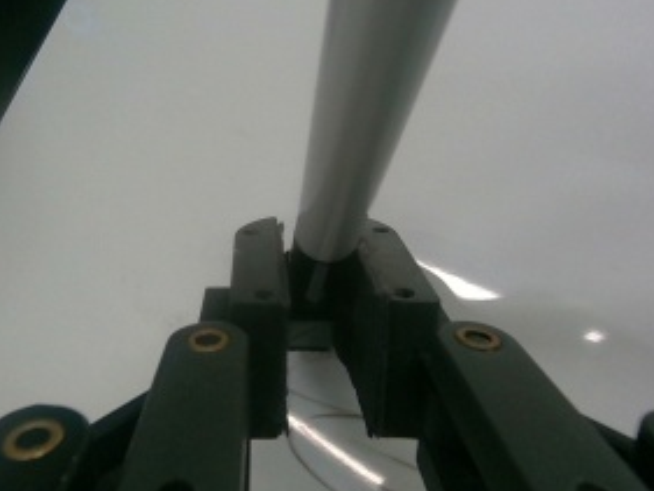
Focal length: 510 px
[request] What's the camera-distance offset of the spot at column 115, row 84 beyond the spot at column 492, row 368?
A: 2.4 cm
B: 25.3 cm
C: 5.3 cm
D: 11.5 cm
[reply] D
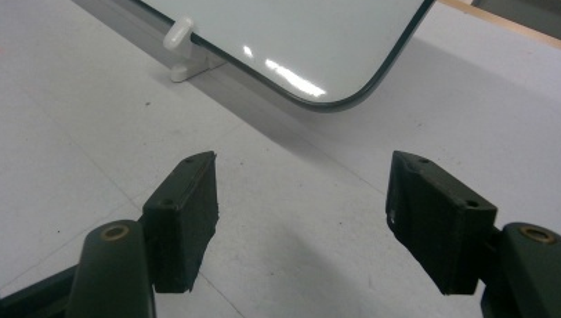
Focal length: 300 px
[request] What's the camera-distance offset of the spot at column 322, row 177 beyond the spot at column 449, row 281?
A: 2.2 cm
B: 9.4 cm
C: 4.6 cm
[reply] B
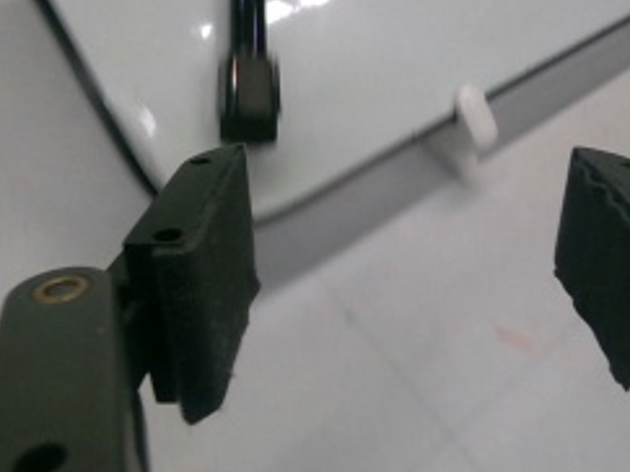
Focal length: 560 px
[request] What's the camera-distance offset of the spot at column 270, row 268 beyond the spot at column 550, row 449?
A: 4.7 cm
B: 3.3 cm
[reply] B
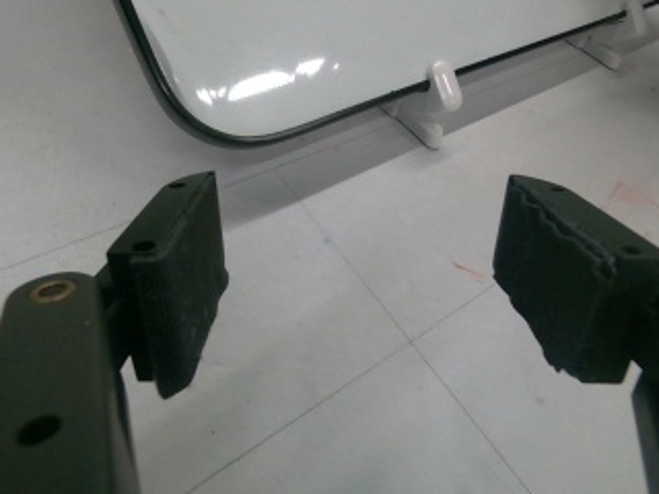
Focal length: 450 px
[request] What's the camera-distance offset of the spot at column 433, row 318 beyond the spot at column 62, row 336?
A: 4.9 cm
B: 1.3 cm
C: 9.7 cm
D: 2.5 cm
[reply] C
